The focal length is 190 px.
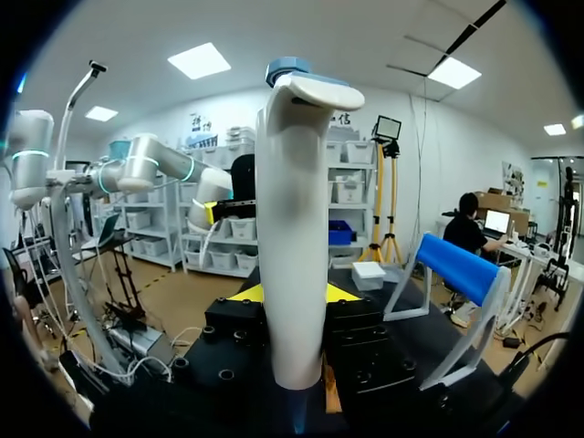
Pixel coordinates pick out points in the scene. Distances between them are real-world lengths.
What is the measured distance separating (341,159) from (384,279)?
1.608m

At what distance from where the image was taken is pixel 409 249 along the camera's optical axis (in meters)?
2.425

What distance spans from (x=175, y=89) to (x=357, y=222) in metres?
3.290

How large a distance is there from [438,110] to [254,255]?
3494 millimetres

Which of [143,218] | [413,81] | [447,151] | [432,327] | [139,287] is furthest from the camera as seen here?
[143,218]

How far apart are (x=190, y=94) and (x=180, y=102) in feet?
1.221

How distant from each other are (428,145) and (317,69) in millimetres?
1895

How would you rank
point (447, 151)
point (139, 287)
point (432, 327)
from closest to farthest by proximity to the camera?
point (432, 327) < point (139, 287) < point (447, 151)

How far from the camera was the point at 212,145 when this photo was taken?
250.6cm

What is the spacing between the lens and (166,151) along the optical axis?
522mm

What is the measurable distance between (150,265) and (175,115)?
8.178 feet

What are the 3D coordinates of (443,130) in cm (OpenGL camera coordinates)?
(230.3, 128.5, -215.4)

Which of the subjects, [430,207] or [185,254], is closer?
[185,254]

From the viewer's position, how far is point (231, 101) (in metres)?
2.408

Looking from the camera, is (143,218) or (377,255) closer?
(377,255)

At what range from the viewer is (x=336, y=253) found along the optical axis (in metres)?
2.374

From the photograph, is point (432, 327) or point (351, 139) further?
point (351, 139)

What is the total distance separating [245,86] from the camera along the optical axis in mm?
2307

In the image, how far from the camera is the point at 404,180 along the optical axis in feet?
7.614

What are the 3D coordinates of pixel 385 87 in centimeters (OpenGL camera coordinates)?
(128.9, 181.0, -211.4)

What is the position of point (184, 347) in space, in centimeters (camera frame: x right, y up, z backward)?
(-82.5, -99.7, -99.1)

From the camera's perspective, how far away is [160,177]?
2462 mm

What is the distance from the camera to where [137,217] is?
226.3 cm
